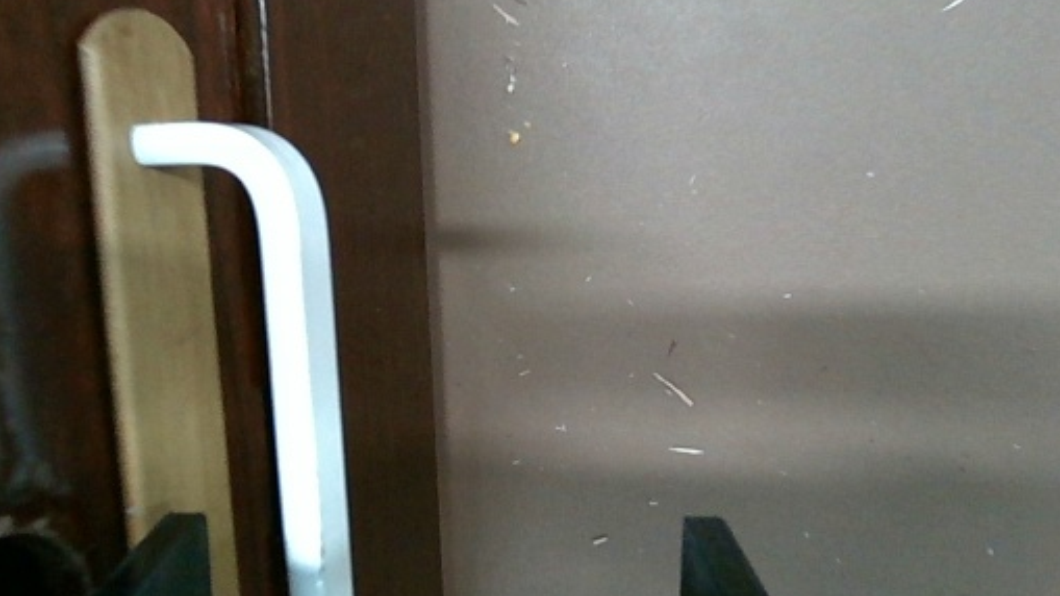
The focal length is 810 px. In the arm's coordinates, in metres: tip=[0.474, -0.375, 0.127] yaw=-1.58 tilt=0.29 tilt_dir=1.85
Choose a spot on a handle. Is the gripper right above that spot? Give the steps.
Handle: at (307, 365)
Going straight down, the gripper lands at: (554, 363)
Offset right in the image ≈ -0.016 m
Offset up in the image ≈ 0.045 m
Image right, in the arm's axes = (cos(yaw), sin(yaw)) = (cos(-1.58), sin(-1.58)) = (-0.009, -1.000)
Image up, in the arm's axes = (-sin(yaw), cos(yaw)) = (1.000, -0.009)
Move = offset right × image right + offset up × image up = -0.016 × (-0.009, -1.000) + 0.045 × (1.000, -0.009) = (0.045, 0.016) m
Goal = tip + move = (0.474, -0.375) + (0.045, 0.016) = (0.519, -0.359) m
Length of the move = √(0.045² + 0.016²) = 0.048 m
Lined up (within 0.02 m)? 0.048 ≥ 0.02, so no
